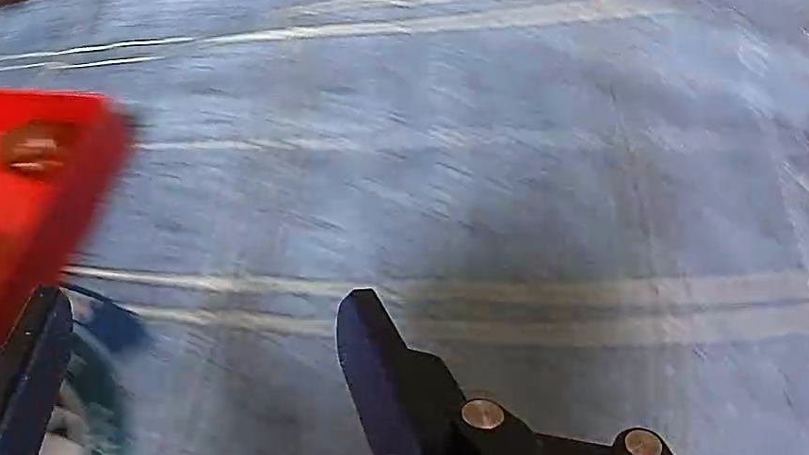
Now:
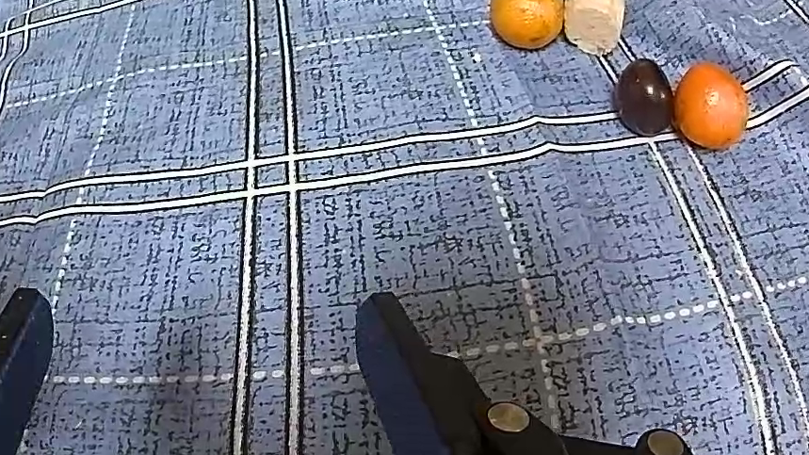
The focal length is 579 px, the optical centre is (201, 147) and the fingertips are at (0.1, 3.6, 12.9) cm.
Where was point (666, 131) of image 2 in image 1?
out of view
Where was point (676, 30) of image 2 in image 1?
out of view
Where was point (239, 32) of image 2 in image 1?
[590, 104]
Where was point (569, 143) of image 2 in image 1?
out of view
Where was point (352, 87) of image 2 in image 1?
[718, 211]
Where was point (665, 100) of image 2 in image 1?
out of view
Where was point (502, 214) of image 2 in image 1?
out of view
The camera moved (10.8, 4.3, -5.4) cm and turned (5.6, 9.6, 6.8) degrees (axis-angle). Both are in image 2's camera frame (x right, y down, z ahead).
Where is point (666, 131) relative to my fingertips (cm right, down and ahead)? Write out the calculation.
Same point in image 1: out of view, so can't triangulate
Depth by eye ≈ 16.8 cm
Right of the camera ≈ 17.7 cm
Down from the camera ≈ -0.6 cm
From the fingertips = (right, down, depth) - fingertips = (17.7, -0.6, 16.8) - (0.1, 3.6, 12.9) = (17.6, -4.2, 3.9) cm
Between the fingers? no
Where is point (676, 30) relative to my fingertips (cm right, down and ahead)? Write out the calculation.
Same point in image 1: out of view, so can't triangulate
Depth by eye ≈ 19.0 cm
Right of the camera ≈ 21.3 cm
Down from the camera ≈ -5.2 cm
From the fingertips = (right, down, depth) - fingertips = (21.3, -5.2, 19.0) - (0.1, 3.6, 12.9) = (21.2, -8.8, 6.1) cm
Between the fingers? no
